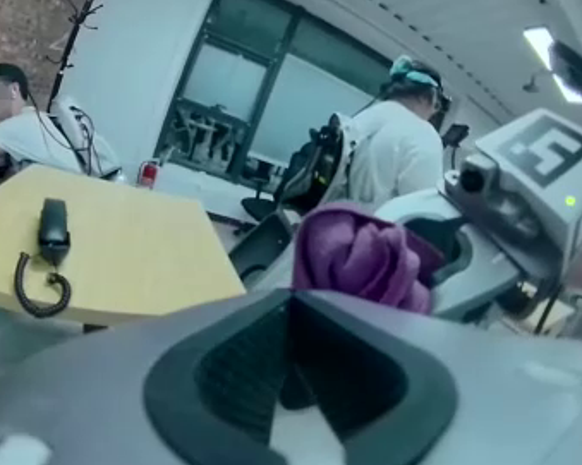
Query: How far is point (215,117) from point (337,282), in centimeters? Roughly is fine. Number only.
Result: 273
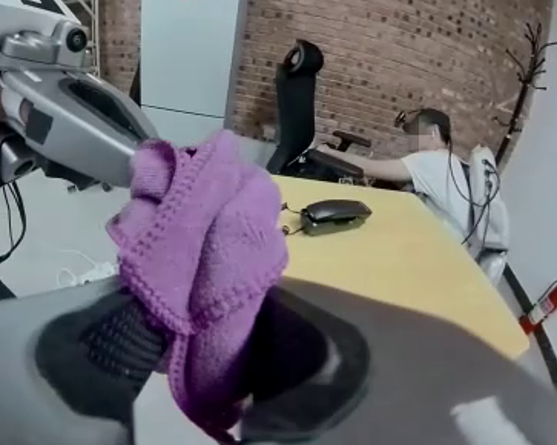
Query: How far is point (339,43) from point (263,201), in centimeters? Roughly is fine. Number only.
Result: 173
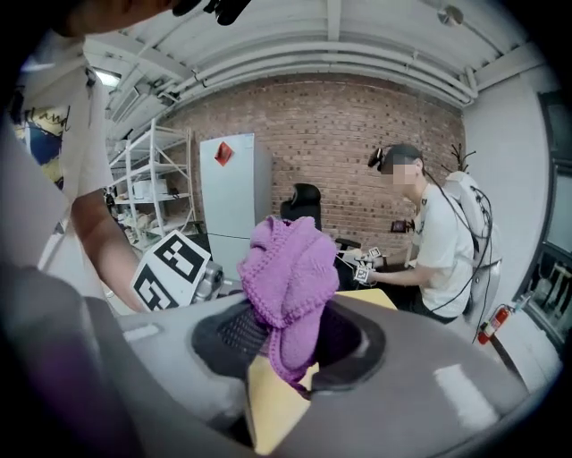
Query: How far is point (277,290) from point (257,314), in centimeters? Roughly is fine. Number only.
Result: 2
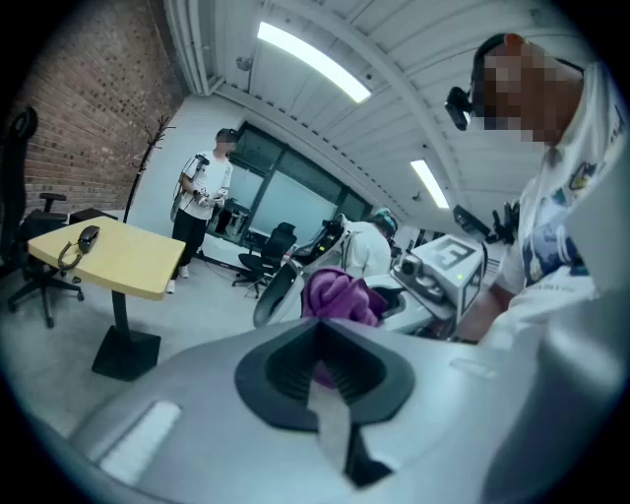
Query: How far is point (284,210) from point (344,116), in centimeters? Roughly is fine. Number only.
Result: 187
